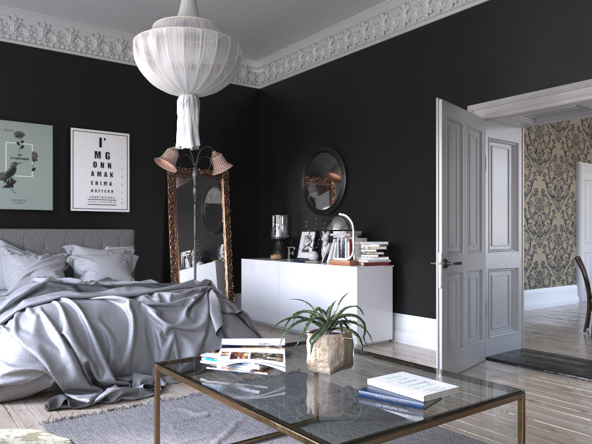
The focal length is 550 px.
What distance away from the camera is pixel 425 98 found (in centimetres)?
607

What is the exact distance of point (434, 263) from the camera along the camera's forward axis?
15.4 feet

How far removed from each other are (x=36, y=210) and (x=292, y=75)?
154 inches

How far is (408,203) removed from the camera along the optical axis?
6.25 metres

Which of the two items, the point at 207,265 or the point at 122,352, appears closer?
the point at 122,352

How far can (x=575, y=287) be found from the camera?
9903 millimetres

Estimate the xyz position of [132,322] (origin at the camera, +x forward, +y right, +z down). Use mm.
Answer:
(4599, -1367, 840)

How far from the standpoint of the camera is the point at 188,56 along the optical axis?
3676 millimetres

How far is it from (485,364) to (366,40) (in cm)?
399

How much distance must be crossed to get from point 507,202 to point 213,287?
10.5 ft

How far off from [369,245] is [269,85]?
3.51 m

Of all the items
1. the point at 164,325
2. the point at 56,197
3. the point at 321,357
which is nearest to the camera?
the point at 321,357

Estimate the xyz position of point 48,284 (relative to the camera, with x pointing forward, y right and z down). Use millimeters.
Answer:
(4897, -2211, 561)

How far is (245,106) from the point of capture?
8577mm

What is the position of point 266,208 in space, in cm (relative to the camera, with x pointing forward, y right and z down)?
(856, -46, -20)

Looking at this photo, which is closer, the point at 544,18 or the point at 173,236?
the point at 544,18

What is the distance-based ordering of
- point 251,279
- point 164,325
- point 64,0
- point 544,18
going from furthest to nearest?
point 251,279 → point 64,0 → point 544,18 → point 164,325

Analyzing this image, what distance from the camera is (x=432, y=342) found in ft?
19.3

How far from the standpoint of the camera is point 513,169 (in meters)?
5.86

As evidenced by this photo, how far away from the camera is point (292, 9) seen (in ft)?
21.7

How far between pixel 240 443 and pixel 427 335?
3.30 m

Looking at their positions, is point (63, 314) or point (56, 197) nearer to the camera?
point (63, 314)

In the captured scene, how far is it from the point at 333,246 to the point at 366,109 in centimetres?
173
